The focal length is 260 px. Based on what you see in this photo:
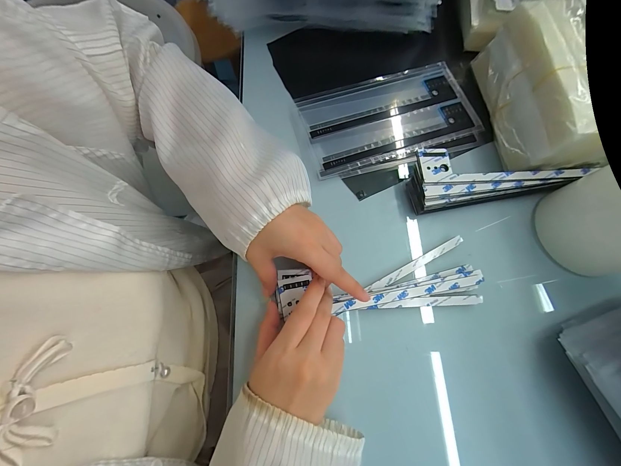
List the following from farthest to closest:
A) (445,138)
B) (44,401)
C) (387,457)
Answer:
(387,457) → (445,138) → (44,401)

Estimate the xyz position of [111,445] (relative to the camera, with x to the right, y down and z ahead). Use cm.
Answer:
(-15.6, 16.6, 20.4)

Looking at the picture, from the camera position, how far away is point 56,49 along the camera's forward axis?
19.8cm

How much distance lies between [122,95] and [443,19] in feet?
1.692

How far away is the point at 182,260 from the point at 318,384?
0.716 feet

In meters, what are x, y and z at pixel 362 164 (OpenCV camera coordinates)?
(0.068, -0.088, 0.337)

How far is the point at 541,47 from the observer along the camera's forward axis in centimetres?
28.5

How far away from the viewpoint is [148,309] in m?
0.258

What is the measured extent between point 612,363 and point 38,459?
44.6 centimetres

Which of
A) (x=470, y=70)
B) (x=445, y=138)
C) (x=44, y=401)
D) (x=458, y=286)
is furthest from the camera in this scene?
(x=470, y=70)

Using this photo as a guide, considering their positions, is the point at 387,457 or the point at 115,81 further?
the point at 387,457

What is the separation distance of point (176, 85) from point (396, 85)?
28.9 cm

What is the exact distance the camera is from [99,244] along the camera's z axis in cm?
20.3

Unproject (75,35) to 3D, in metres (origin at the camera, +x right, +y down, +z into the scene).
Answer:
(-0.195, -0.164, 0.217)

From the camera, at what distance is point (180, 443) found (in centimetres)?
29.9

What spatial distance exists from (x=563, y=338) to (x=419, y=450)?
1.048ft

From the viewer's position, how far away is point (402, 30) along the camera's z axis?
38.2 cm

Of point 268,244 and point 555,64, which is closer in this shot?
point 268,244

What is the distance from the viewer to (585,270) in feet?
1.003

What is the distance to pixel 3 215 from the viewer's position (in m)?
0.151

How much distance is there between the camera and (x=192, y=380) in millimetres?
305

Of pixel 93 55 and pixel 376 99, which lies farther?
pixel 376 99

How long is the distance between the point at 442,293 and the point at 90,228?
336 mm
